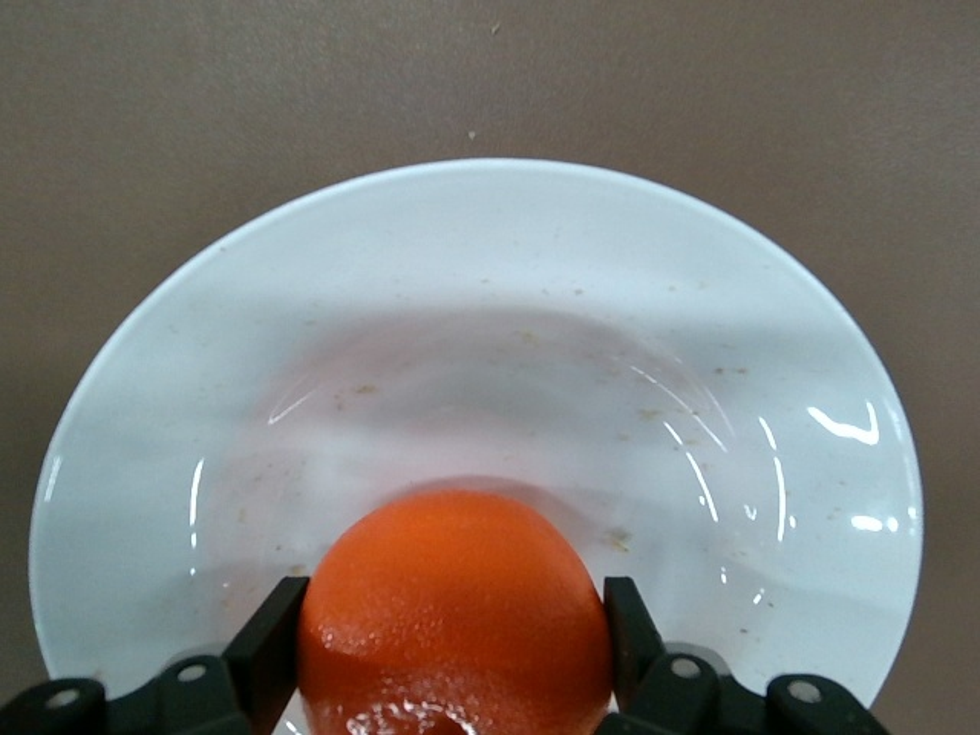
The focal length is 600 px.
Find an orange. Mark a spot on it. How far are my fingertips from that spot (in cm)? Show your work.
Where the fingertips would meet: at (457, 598), depth ≈ 16.4 cm
Orange: at (455, 611), depth ≈ 11.7 cm
Ahead = object depth - fingertip depth = 11.7 - 16.4 = -4.7 cm
Right of the fingertips ≈ 0.3 cm
Down from the fingertips ≈ -1.5 cm
Total distance = √(ahead² + right² + down²) = √((-4.7)² + 0.3² + (-1.5)²) = 4.9 cm
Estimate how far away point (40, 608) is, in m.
0.146
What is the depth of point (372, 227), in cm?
13.3
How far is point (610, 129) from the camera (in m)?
0.154
